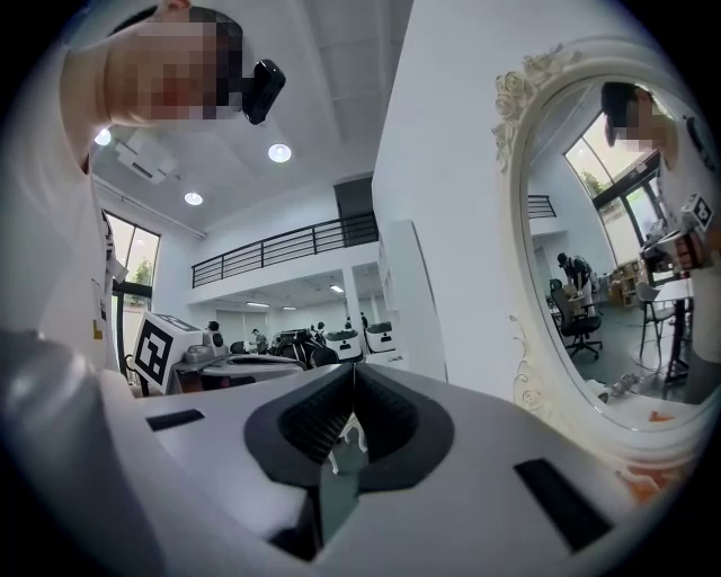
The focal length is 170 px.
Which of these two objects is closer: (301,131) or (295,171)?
(301,131)

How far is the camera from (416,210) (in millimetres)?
1130

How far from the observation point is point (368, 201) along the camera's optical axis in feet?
14.545

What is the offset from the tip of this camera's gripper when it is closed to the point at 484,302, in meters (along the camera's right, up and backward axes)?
(0.486, -0.023, -0.446)

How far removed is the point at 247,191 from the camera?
4485 mm

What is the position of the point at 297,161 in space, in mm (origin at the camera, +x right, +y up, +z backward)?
(-1836, 3681, -4380)

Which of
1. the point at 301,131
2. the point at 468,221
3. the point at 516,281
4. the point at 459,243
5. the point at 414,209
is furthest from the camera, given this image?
the point at 301,131

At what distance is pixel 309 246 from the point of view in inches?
168.01

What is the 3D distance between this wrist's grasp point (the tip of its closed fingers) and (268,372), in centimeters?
9.5

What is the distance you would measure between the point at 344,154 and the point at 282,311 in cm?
601.0

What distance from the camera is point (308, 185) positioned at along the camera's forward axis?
14.775ft

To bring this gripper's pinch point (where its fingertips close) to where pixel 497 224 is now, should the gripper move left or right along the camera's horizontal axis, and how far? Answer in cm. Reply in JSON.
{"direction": "right", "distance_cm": 42.5}

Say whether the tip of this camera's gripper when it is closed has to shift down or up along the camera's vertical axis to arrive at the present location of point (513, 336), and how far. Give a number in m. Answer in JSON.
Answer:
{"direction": "down", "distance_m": 0.106}

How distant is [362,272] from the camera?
450.4 centimetres

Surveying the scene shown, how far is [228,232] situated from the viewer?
4707 mm

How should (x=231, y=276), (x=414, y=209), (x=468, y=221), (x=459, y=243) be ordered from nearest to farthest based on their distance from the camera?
(x=468, y=221)
(x=459, y=243)
(x=414, y=209)
(x=231, y=276)

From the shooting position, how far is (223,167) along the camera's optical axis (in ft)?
11.717

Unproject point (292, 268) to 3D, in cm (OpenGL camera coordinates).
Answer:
(-165.5, 34.2, -409.6)

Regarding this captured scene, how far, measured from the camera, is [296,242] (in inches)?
170.50

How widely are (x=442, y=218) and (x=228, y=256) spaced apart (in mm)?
5937

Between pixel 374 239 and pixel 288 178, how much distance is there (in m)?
3.264

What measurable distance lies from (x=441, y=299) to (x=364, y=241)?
133.40 inches

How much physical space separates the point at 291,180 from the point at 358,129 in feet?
8.221

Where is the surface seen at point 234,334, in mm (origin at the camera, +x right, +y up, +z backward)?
(-5061, -2128, -5917)

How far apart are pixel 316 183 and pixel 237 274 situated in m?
3.524

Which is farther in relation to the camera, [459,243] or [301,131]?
[301,131]

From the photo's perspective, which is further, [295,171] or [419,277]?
[295,171]
